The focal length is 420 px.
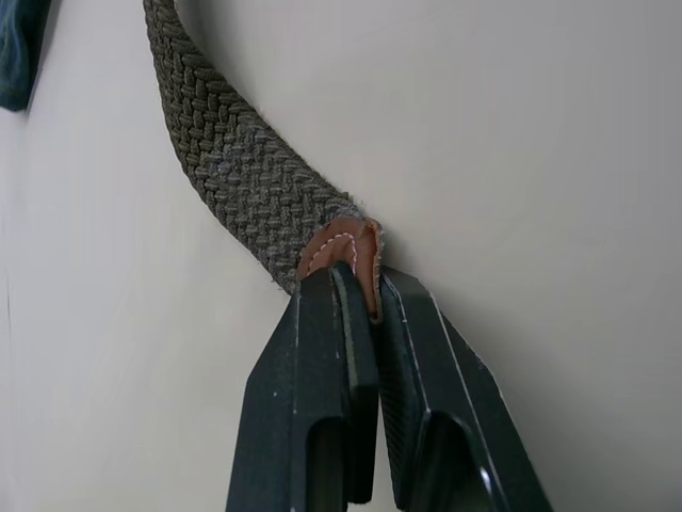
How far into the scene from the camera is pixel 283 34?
0.126m

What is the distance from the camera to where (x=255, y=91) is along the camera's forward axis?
134mm

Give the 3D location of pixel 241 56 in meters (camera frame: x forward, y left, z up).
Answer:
(0.139, 0.033, 0.066)

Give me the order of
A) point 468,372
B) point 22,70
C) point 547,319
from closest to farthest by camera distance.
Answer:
point 468,372 → point 547,319 → point 22,70

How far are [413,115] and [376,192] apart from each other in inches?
0.82

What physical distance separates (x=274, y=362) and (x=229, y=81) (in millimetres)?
111

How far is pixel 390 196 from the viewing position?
106 millimetres

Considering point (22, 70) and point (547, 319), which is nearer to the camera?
point (547, 319)

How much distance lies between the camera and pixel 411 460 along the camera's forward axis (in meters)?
0.063

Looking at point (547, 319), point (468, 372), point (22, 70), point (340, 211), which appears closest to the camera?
point (468, 372)

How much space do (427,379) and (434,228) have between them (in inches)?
1.77

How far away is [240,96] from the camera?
132 mm

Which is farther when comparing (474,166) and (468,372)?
(474,166)

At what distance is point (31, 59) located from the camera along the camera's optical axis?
11.09 inches

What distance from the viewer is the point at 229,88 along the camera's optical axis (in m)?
0.131

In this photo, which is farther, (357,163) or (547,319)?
(357,163)

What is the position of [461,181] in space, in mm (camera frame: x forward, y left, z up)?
(93, -27, 16)

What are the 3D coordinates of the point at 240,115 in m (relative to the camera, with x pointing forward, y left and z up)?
(0.128, 0.031, 0.043)

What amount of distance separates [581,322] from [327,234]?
2.34 inches

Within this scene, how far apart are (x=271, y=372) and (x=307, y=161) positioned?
0.235 ft

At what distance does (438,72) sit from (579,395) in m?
0.075

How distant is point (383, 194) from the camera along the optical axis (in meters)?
0.107

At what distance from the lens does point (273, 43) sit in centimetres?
12.9
